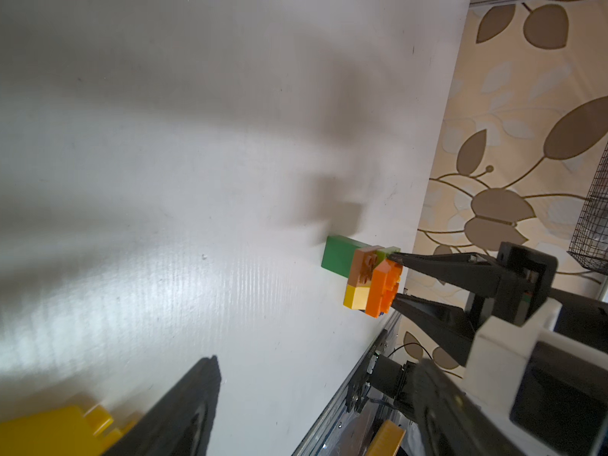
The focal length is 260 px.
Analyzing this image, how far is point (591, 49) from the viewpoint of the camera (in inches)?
19.29

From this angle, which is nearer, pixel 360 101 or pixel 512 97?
pixel 360 101

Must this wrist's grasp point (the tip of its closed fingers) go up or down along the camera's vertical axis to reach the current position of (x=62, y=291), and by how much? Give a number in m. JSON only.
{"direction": "up", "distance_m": 0.028}

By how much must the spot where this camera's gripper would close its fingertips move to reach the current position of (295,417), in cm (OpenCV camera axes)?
(-1.4, 15.9, 20.6)

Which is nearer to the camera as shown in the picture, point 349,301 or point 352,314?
point 349,301

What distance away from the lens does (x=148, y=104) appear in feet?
0.346

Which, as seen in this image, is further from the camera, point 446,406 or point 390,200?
point 390,200

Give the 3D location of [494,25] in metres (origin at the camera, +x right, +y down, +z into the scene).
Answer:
(0.453, -0.448, 0.573)

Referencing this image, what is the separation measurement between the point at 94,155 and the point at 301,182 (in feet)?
0.420

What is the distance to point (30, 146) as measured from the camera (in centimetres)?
8.4

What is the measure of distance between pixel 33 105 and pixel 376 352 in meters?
0.590

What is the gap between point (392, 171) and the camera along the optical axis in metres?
0.376

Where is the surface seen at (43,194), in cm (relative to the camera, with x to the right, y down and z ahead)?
(-8.6, -1.0, 8.9)

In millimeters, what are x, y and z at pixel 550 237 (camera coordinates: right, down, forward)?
(584, 21, 568)

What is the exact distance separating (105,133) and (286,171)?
0.105 meters

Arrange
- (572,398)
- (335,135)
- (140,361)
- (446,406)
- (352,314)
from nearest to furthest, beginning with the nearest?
(446,406) → (572,398) → (140,361) → (335,135) → (352,314)

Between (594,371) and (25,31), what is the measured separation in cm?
23.5

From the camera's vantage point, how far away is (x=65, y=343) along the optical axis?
0.104 meters

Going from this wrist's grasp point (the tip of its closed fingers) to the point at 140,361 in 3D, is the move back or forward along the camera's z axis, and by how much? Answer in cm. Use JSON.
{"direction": "forward", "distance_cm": 3.6}

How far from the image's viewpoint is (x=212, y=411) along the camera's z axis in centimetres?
9.1

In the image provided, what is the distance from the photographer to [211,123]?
0.129 metres

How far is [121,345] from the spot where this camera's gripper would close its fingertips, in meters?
0.093

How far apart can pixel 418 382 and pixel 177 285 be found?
0.391 feet

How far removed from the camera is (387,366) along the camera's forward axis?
515 mm

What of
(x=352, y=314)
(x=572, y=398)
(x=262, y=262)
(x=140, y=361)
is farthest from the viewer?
(x=352, y=314)

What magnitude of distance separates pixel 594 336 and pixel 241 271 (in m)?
0.259

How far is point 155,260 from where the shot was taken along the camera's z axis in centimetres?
12.4
